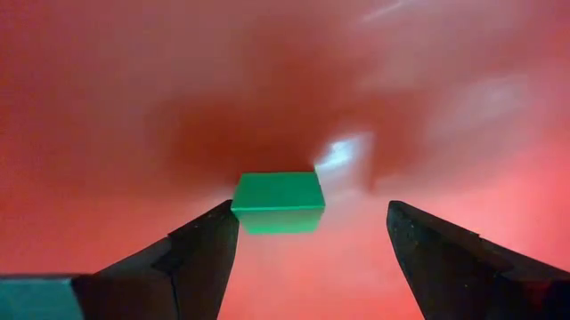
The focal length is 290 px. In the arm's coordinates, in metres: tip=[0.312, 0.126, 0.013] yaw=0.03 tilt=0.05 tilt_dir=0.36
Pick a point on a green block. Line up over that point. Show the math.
Green block: pixel (278, 204)
Spot straight below the gripper: (314, 212)
Gap right in the picture ~ -0.014 m
Gap up in the picture ~ 0.008 m
Picture right, in the arm's axes = (cos(yaw), sin(yaw)) = (cos(0.03), sin(0.03)) = (1.000, 0.030)
Picture up, in the arm's axes = (-sin(yaw), cos(yaw)) = (-0.030, 1.000)
Move = gap right * picture right + gap up * picture up = -0.014 * (1.000, 0.030) + 0.008 * (-0.030, 1.000) = (-0.014, 0.008) m
Goal = tip + move = (0.312, 0.126) + (-0.014, 0.008) = (0.298, 0.134) m
Length of the move = sqrt((-0.014)**2 + 0.008**2) = 0.016 m
Lined up to begin with (within 0.02 m)? 0.016 < 0.02, so yes
